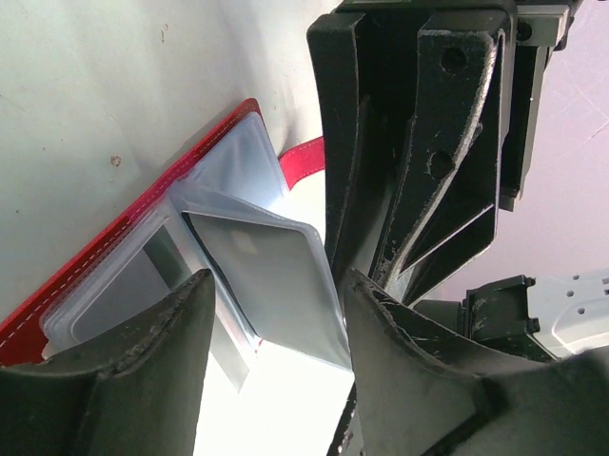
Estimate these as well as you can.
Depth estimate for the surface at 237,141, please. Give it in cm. 18.7
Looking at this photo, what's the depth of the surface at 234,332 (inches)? 7.0
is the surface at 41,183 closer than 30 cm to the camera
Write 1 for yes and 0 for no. 1
